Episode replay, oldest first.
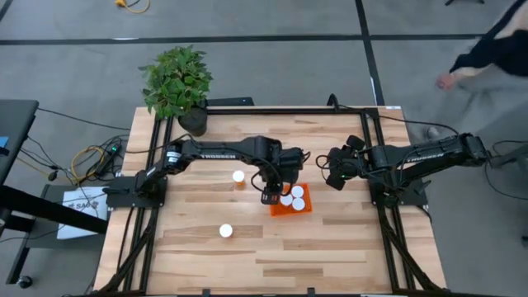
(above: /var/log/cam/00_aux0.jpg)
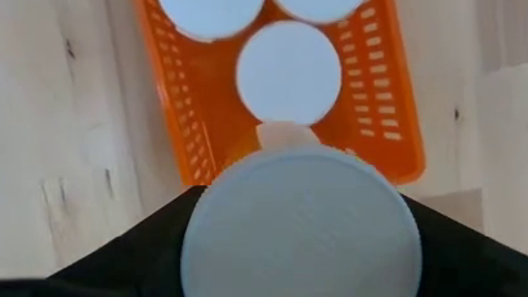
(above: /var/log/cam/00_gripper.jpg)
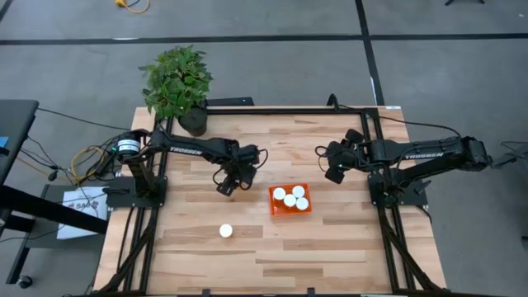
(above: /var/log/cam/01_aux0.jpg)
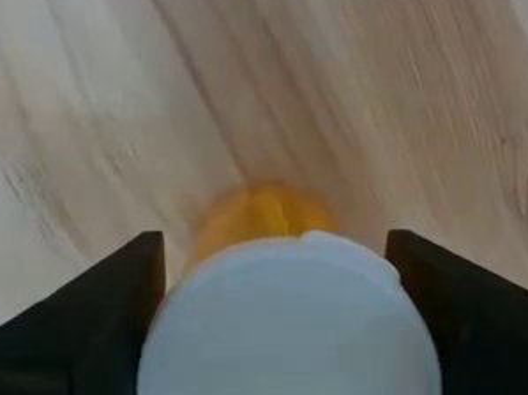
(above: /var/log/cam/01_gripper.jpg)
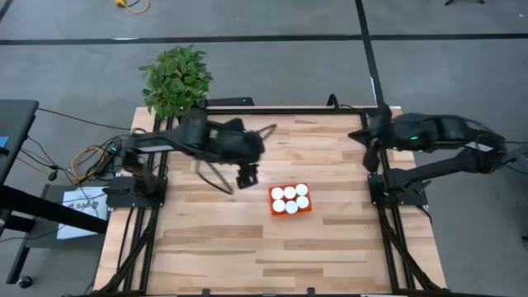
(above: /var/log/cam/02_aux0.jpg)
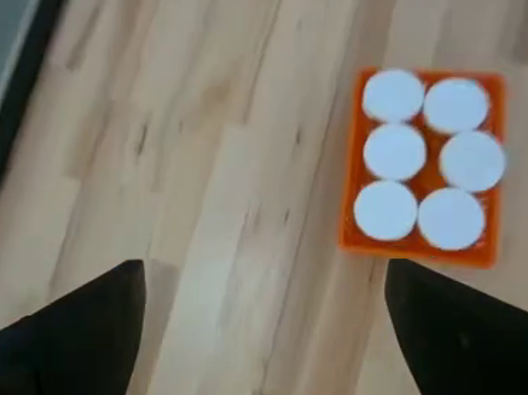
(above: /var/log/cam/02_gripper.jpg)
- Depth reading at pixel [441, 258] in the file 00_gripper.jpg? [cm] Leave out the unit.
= 7.4
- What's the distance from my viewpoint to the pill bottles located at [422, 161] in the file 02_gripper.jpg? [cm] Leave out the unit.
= 35.3
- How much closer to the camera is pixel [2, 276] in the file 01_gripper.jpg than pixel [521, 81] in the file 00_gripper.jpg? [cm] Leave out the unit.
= 11.6
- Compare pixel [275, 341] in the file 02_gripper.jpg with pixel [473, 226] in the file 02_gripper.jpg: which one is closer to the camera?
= pixel [473, 226] in the file 02_gripper.jpg
